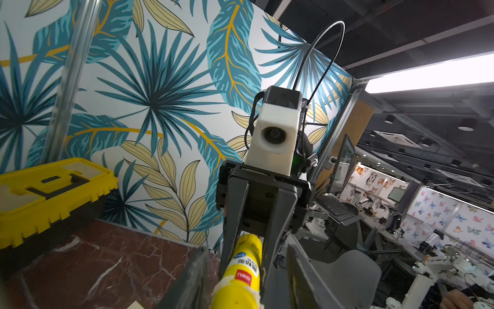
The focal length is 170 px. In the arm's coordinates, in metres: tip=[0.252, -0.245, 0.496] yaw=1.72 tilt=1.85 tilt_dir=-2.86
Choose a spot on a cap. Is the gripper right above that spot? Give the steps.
Cap: pixel (235, 293)
Where the gripper would land: (232, 283)
Gap right in the picture ≈ 0.002 m
Gap up in the picture ≈ -0.005 m
Picture right, in the arm's axes = (cos(yaw), sin(yaw)) = (cos(1.72), sin(1.72)) = (-0.149, 0.989)
Picture up, in the arm's axes = (-sin(yaw), cos(yaw)) = (-0.989, -0.149)
Move = gap right * picture right + gap up * picture up = 0.002 * (-0.149, 0.989) + (-0.005) * (-0.989, -0.149) = (0.005, 0.003) m
Target = tip + move = (0.252, -0.245) + (0.005, 0.003) = (0.257, -0.242) m
Length of the move = sqrt(0.005^2 + 0.003^2) = 0.006 m
Lined up (within 0.02 m)? 0.006 < 0.02, so yes
